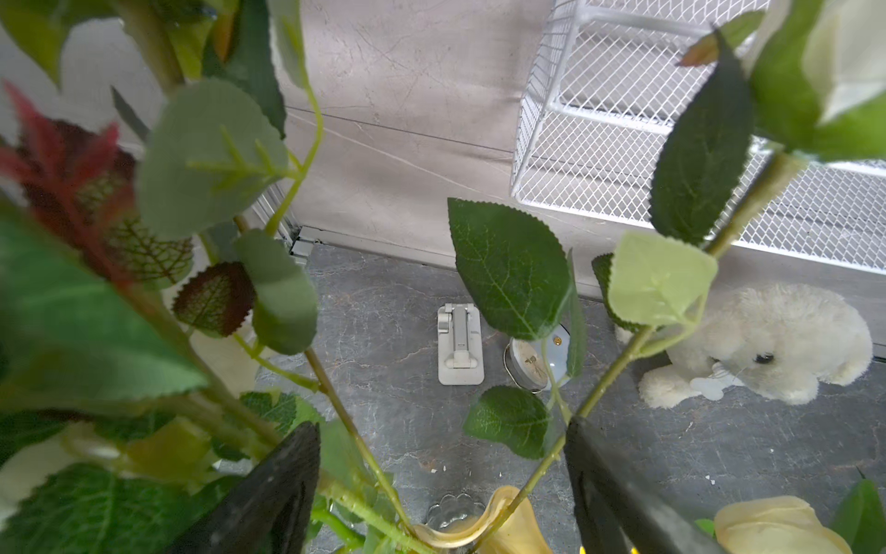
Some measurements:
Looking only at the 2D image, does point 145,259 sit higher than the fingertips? Yes
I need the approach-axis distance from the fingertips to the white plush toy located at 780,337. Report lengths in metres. Around 0.171 metres
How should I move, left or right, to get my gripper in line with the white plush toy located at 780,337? Right
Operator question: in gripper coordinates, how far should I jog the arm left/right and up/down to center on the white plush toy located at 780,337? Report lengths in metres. Right by 0.322 metres / down by 0.103 metres
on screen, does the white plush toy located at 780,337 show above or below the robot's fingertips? Above
